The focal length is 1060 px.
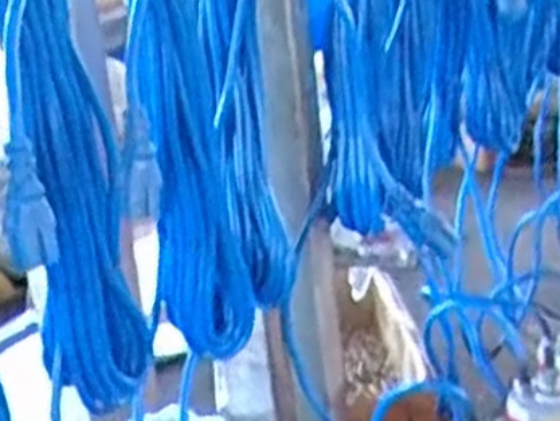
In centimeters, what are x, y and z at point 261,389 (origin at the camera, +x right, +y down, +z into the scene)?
(-1.8, 16.4, 98.1)

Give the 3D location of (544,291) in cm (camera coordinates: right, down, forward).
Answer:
(28.2, 8.6, 116.0)

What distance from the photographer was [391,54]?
0.933 metres

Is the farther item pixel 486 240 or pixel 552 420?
pixel 486 240

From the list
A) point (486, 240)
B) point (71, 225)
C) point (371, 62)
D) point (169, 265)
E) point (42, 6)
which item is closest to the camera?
point (42, 6)

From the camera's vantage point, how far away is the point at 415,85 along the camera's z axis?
0.975 metres

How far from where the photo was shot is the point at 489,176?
120.9 cm

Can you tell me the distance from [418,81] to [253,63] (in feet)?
0.755

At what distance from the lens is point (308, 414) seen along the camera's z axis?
0.993 meters

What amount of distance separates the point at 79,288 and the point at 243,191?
171 mm

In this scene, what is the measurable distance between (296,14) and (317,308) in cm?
26.9

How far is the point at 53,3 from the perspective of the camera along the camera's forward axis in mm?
585

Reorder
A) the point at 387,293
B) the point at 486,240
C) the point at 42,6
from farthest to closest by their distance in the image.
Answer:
1. the point at 387,293
2. the point at 486,240
3. the point at 42,6

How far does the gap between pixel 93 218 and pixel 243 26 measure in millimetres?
210

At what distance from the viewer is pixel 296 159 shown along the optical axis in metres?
0.933

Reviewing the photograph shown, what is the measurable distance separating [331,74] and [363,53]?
0.125ft

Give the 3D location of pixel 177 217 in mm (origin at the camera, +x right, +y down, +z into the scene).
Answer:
(-71, 5, 729)

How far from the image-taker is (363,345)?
4.498ft

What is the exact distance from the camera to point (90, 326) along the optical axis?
672mm

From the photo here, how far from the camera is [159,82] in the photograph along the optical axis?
68.0cm

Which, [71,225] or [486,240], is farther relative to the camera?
[486,240]

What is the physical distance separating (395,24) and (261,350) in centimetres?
31.3
